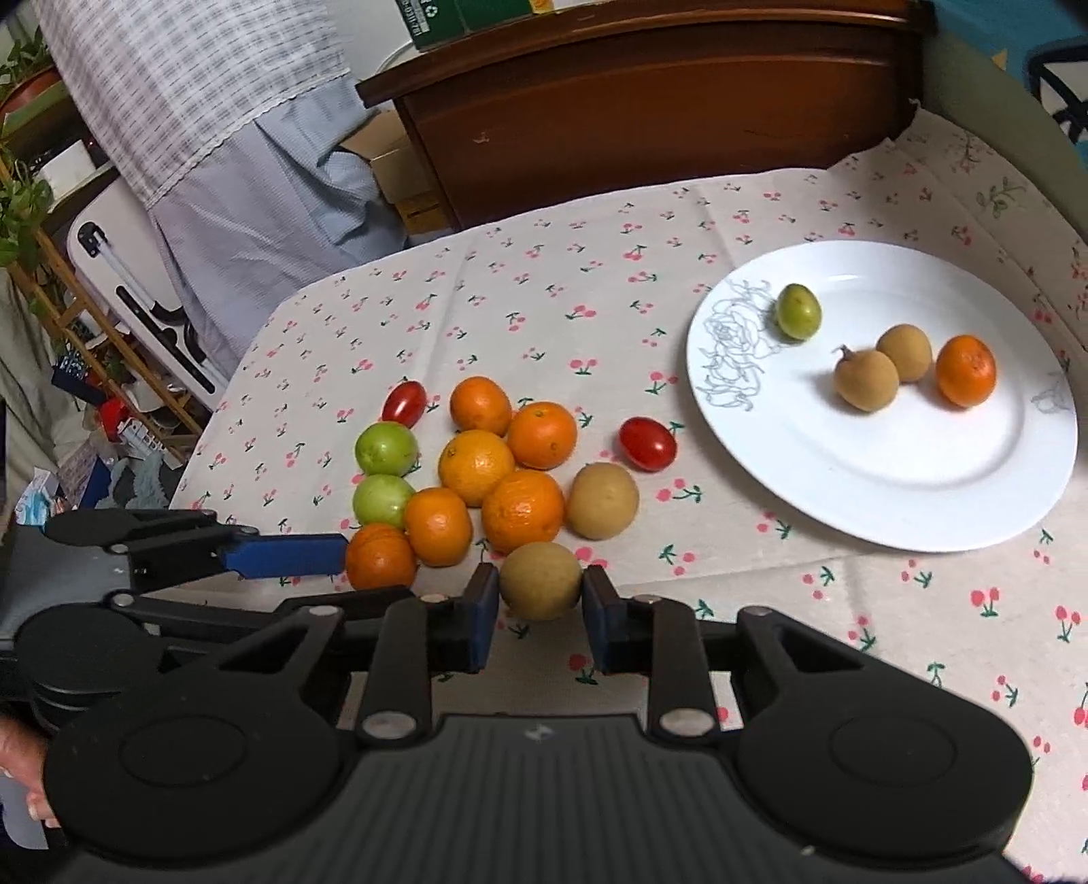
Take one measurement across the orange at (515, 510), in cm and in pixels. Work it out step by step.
Physical size ≈ 3.2 cm
Opposite edges: (482, 520), (563, 497)
Size in pixels = √((563 − 482)² + (520 − 497)²) = 84 px
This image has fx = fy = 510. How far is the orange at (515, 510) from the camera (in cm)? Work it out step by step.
Distance = focal length × physical size ÷ size in pixels = 510 × 3.2 ÷ 84 = 19.4 cm
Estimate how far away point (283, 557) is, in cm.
18.9
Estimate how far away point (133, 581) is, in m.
0.127
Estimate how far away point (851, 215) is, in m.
0.278
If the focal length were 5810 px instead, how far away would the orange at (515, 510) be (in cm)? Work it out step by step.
Distance = focal length × physical size ÷ size in pixels = 5810 × 3.2 ÷ 84 = 221.3 cm
